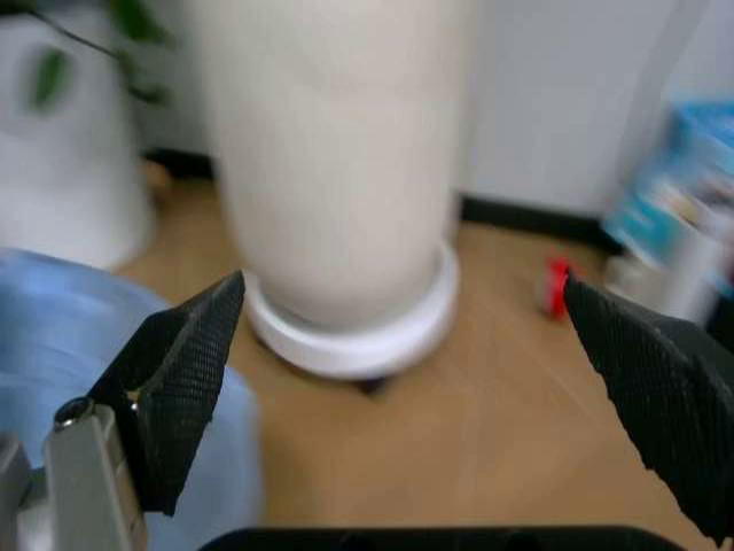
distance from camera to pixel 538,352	27 in
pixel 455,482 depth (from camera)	21 in
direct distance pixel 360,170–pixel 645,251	23 in
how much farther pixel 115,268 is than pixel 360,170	17 in
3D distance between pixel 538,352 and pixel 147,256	37 in
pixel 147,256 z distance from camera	37 in
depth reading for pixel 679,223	26 in
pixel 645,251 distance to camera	27 in
